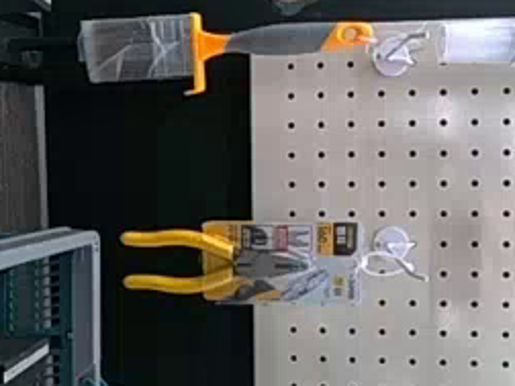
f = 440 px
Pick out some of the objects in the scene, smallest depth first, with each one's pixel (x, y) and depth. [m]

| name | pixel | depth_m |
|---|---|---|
| orange and gray brush | [174, 45] | 0.361 |
| yellow-handled pliers | [252, 264] | 0.378 |

